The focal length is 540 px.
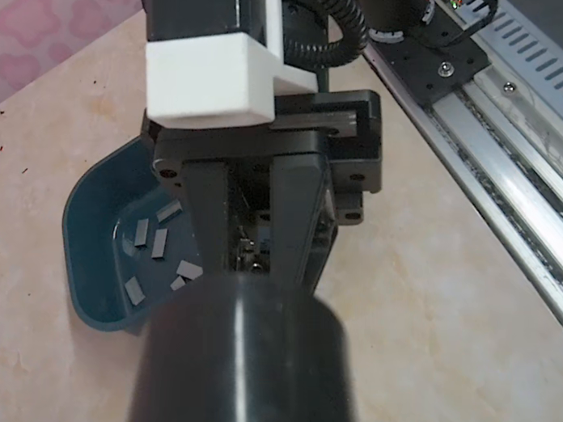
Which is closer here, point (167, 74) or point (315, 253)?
point (167, 74)

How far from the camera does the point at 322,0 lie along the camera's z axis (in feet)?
0.633

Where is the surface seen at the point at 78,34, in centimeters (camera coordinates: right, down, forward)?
(-30.4, -24.7, 76.6)

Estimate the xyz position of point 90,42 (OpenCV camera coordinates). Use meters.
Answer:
(-0.293, -0.240, 0.783)

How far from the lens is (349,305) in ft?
1.460

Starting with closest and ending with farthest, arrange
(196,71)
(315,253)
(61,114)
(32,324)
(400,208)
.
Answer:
(196,71), (315,253), (400,208), (32,324), (61,114)

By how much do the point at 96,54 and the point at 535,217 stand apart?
55.4 cm

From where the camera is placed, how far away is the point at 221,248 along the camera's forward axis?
8.31 inches

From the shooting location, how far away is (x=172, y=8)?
14.4 centimetres

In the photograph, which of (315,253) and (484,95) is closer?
(315,253)

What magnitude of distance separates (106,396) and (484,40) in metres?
0.448

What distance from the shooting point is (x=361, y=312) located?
1.444ft

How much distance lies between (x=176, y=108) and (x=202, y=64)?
0.53 inches

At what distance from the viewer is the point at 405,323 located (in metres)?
0.426

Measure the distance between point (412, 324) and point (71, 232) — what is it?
30.4 centimetres

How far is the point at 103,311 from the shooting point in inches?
18.61

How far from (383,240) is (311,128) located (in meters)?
0.256

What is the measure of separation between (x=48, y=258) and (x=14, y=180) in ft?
0.441

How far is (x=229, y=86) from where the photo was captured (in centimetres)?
14.4

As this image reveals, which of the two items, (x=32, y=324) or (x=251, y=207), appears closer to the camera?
(x=251, y=207)

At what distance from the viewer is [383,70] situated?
0.518 m

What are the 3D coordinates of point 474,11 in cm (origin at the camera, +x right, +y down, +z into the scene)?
(18.0, -17.8, 51.4)

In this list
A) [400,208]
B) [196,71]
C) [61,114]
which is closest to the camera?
[196,71]
